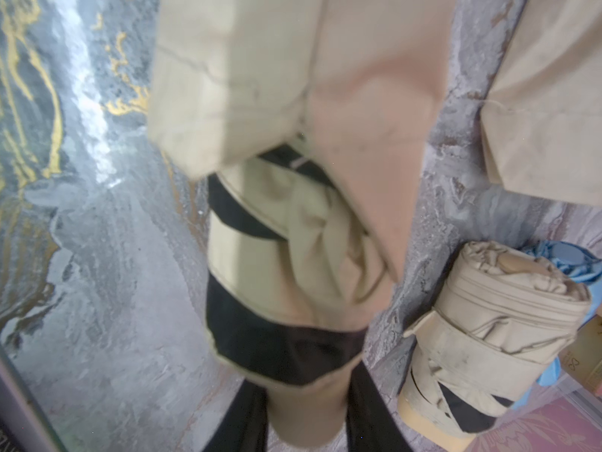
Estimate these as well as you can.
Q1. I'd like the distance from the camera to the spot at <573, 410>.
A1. 47.9 centimeters

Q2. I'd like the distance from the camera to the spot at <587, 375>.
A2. 29.1 centimeters

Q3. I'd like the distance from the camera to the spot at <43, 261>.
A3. 8.9 centimeters

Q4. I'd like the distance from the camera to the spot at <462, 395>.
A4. 15.6 centimeters

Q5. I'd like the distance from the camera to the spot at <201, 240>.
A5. 10.4 centimeters

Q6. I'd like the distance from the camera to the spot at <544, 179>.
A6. 9.8 centimeters

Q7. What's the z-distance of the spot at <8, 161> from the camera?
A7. 7.5 centimeters

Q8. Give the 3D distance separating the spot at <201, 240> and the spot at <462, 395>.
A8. 17.6 centimeters

